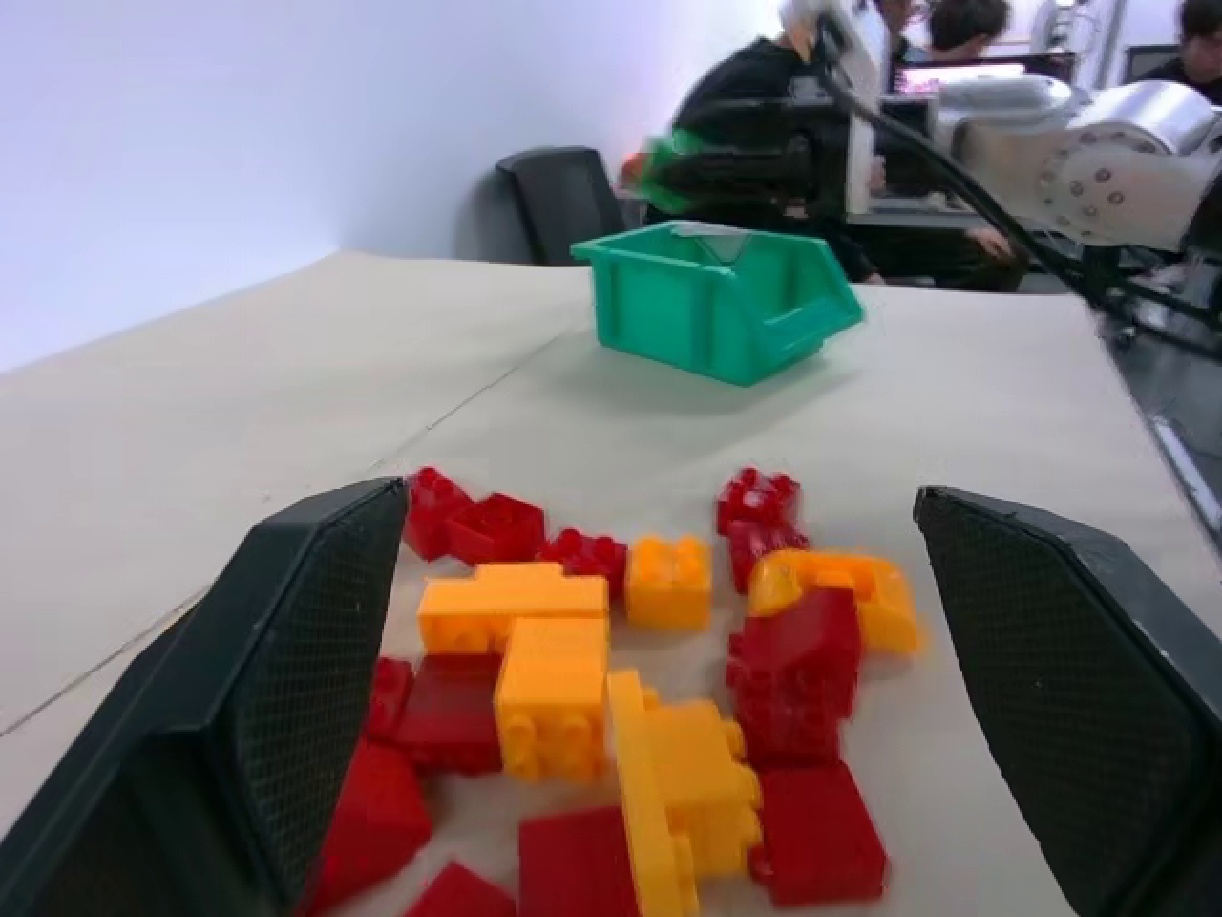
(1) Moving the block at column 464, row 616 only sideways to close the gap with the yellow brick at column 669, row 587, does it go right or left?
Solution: right
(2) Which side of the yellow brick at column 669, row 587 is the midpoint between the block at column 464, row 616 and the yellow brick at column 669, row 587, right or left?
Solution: left
